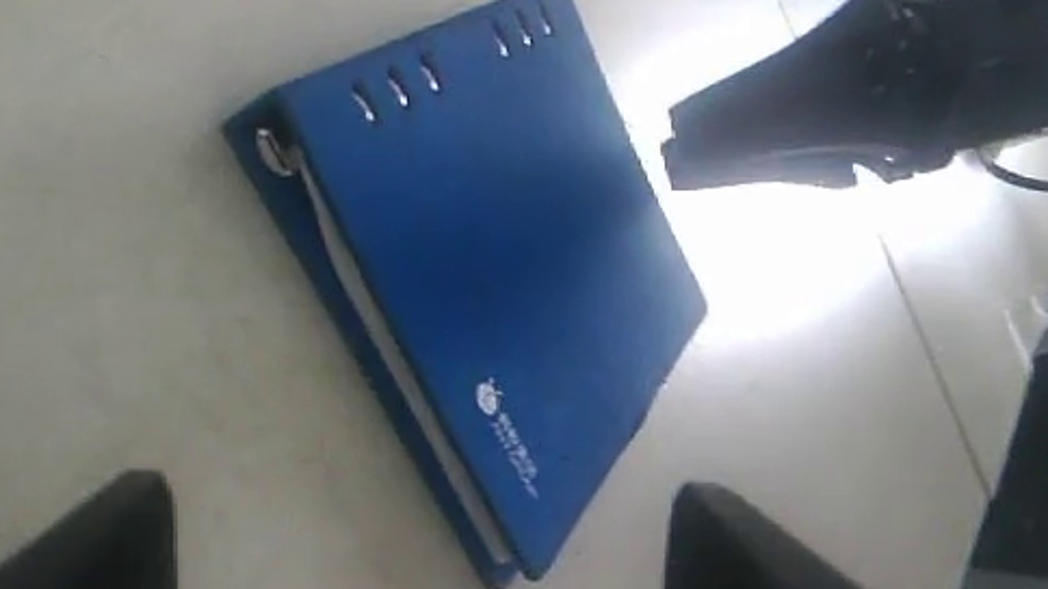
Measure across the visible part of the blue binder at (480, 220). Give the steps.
Physical span ≈ 14.3 cm
Opposite edges: (387, 44), (611, 465)
Apparent span = √((611 - 387)² + (465 - 44)²) = 477 px
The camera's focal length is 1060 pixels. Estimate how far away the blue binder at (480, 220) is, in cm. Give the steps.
Depth = focal length · physical span / apparent span = 1060 · 14.3 / 477 = 31.8 cm
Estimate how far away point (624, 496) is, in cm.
36.6
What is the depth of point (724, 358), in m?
0.465
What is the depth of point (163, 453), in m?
0.236
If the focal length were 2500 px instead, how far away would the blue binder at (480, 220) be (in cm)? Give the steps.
Depth = focal length · physical span / apparent span = 2500 · 14.3 / 477 = 74.9 cm
